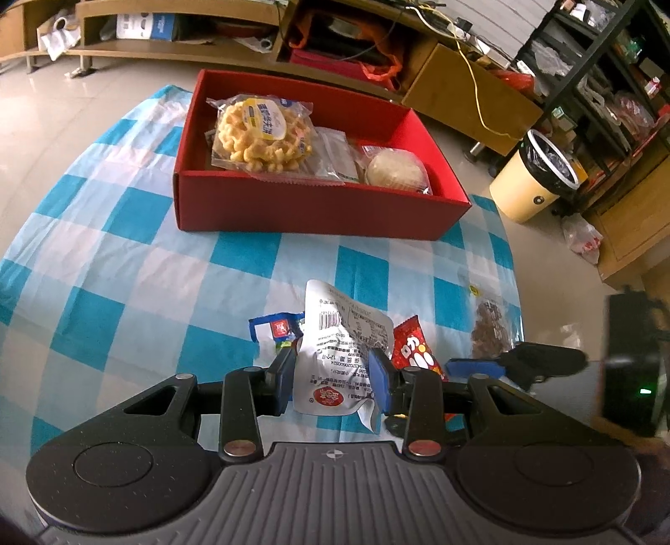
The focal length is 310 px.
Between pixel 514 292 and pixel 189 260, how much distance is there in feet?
1.272

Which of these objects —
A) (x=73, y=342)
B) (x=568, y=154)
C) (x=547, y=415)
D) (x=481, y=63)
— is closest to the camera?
(x=547, y=415)

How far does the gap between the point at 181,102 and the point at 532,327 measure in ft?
3.199

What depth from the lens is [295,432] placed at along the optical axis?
21.1 centimetres

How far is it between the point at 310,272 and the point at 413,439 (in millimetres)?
220

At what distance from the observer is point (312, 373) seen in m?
0.138

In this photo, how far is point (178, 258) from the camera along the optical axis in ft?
0.774

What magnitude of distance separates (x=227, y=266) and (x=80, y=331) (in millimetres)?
136

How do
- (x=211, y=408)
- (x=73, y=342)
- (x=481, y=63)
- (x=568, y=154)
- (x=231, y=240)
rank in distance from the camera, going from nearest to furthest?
(x=211, y=408) < (x=73, y=342) < (x=231, y=240) < (x=481, y=63) < (x=568, y=154)

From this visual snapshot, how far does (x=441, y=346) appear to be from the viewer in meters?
0.292

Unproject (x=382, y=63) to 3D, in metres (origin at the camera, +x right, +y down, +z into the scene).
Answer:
(0.143, -0.653, 0.758)

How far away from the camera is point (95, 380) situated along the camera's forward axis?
169 mm

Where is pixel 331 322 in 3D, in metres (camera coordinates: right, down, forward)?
(-0.002, 0.018, 0.141)

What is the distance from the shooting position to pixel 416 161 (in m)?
0.328

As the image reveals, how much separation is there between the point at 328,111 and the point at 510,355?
342 mm

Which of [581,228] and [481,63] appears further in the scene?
[581,228]

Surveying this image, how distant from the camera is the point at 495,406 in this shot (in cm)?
7.2

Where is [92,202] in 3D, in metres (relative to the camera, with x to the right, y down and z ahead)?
(-0.229, -0.076, 0.224)

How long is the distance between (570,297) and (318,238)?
113.5 cm

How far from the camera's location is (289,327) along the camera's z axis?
23.7 cm

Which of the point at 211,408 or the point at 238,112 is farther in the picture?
the point at 238,112

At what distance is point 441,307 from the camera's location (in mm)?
314

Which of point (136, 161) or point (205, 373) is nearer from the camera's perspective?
point (205, 373)
